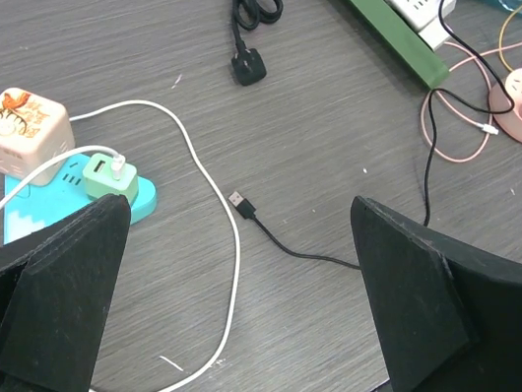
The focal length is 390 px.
Operator: From the viewpoint of someone standing in front of the camera but facing toward the lens, on which side, left or right, does the pink cube adapter sit relative to the teal triangular socket?
Robot: Right.
Operator: If someone who confuses left with right were asked to point at the object on the left here, which would they point at, the pink cube adapter or the pale green plug?
Robot: The pale green plug.
Operator: Is a rightward sweep from the image centre the one that risks meeting the teal triangular socket?
Robot: No.
Operator: In photo terms, if a rope tied to the pale green plug is pulled rightwards, does the pale green plug move toward the centre or away from the centre?
Robot: Toward the centre.
